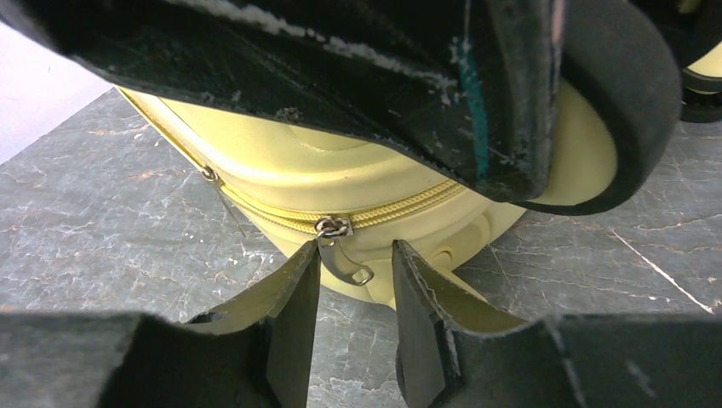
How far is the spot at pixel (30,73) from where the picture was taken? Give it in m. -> 0.558 m
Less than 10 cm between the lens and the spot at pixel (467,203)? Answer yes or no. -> no
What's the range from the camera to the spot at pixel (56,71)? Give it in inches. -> 22.8 in
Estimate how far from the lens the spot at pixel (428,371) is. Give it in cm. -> 6.9 cm
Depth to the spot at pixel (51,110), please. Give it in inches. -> 23.1 in
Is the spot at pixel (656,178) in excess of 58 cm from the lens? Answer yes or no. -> no
